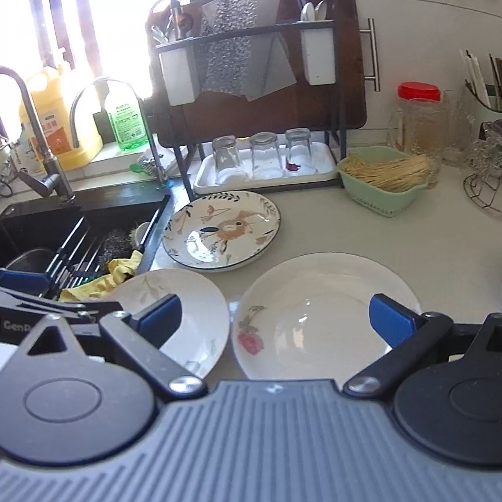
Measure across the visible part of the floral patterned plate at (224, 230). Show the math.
Actual size: about 18.1 cm
Edge pixels: (163, 233), (278, 229)
Apparent size = sqrt((278 - 163)^2 + (233 - 229)^2) = 115 px
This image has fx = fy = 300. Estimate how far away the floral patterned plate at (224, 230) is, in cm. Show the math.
Depth = focal length * actual size / apparent size = 300 * 18.1 / 115 = 47.2 cm
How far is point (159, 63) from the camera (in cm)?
39.8
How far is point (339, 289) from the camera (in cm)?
35.9
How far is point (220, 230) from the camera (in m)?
0.478
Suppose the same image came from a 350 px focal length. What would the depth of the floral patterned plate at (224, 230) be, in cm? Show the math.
Depth = focal length * actual size / apparent size = 350 * 18.1 / 115 = 55.1 cm
